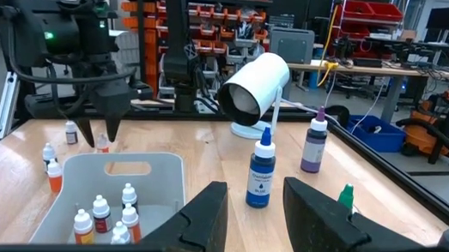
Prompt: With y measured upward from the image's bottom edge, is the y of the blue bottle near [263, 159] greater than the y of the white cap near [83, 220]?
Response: yes

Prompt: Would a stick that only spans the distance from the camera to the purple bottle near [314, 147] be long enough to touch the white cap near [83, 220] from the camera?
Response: yes

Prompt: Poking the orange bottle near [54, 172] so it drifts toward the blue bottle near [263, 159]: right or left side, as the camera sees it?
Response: left

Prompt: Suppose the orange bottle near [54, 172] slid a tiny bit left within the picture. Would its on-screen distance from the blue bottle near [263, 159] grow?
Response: yes

